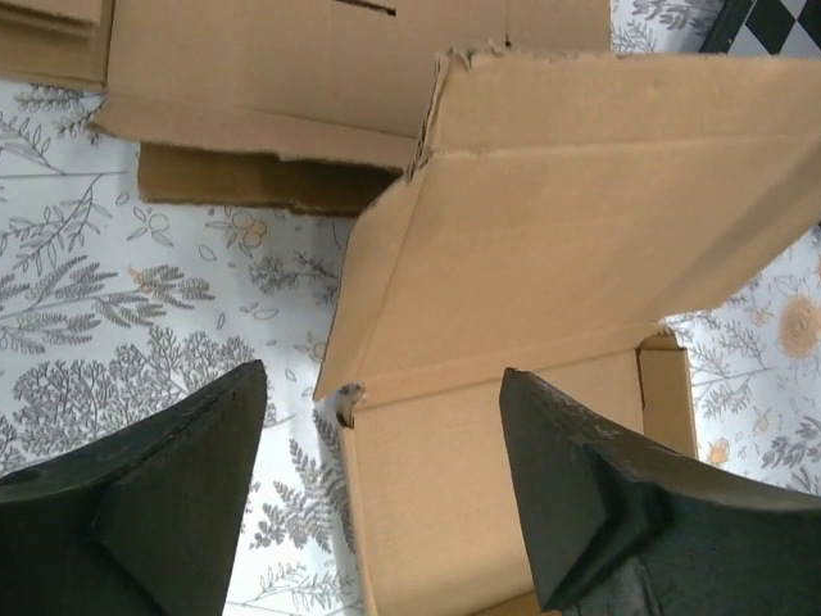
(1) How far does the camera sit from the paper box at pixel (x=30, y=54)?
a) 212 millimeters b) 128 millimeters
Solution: a) 212 millimeters
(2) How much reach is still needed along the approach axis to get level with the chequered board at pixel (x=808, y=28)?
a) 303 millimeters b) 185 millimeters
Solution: a) 303 millimeters
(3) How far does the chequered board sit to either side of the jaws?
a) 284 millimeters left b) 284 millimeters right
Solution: b) 284 millimeters right
